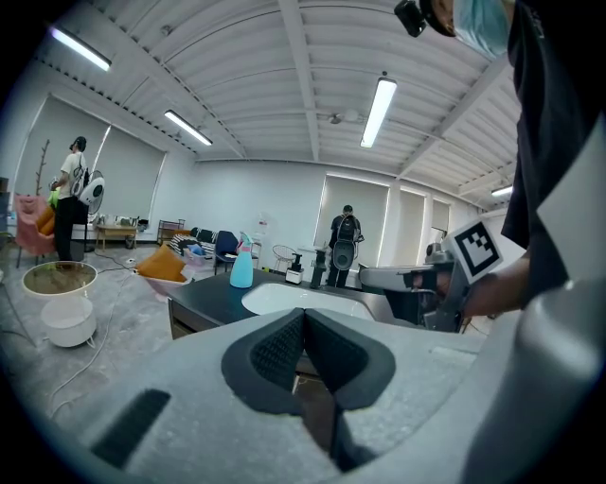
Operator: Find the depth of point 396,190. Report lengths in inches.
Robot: 118.5 in
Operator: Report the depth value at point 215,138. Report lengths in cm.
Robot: 274.8 cm
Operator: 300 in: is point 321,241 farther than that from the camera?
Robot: no
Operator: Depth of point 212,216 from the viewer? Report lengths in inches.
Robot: 139.8 in
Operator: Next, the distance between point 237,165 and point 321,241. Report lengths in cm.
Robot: 308.2 cm
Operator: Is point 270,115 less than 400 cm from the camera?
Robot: yes
